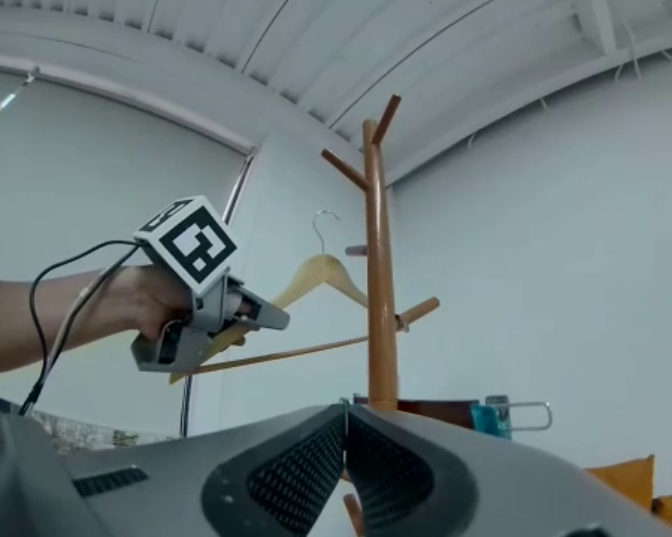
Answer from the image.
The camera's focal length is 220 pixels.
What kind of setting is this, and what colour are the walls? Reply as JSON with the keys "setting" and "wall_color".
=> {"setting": "indoor room", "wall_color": "white"}
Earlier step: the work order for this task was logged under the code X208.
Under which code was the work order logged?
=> X208
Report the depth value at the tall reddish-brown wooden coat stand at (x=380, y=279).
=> Approx. 26.8 cm.
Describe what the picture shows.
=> A person's hand works a grey handheld gripper that is holding a wooden clothes hanger near a wooden coat stand in a white room, with another gripper's jaws in the foreground.
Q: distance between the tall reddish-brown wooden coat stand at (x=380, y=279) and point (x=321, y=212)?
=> Approx. 120.4 cm.
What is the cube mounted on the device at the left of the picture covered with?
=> Black-and-white square marker patterns
